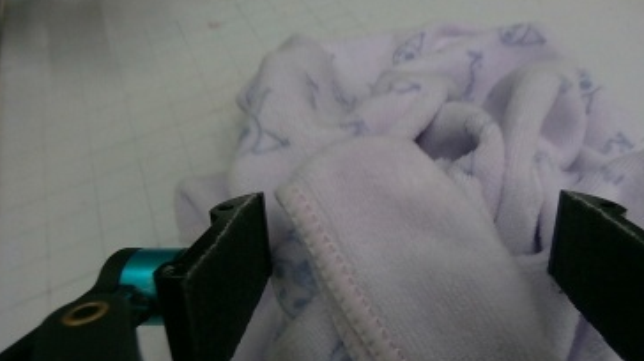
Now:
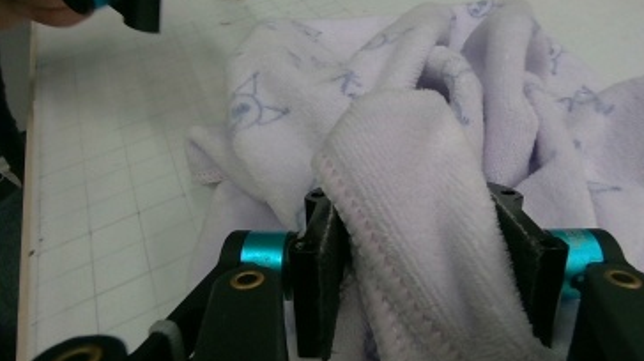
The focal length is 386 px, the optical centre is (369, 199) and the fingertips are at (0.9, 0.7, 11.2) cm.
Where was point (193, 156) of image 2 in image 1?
[182, 210]
